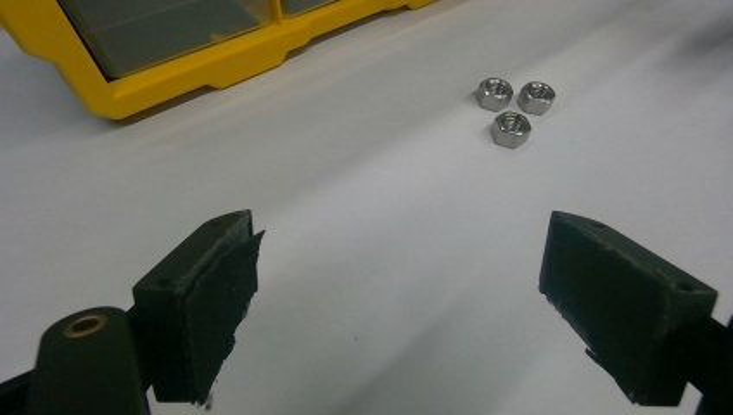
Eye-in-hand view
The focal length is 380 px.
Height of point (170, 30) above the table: 4.2 cm
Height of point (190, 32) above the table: 3.6 cm
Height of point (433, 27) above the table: 0.0 cm
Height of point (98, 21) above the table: 5.9 cm
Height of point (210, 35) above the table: 3.0 cm
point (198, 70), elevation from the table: 2.0 cm
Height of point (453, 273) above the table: 0.0 cm
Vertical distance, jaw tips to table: 7.7 cm
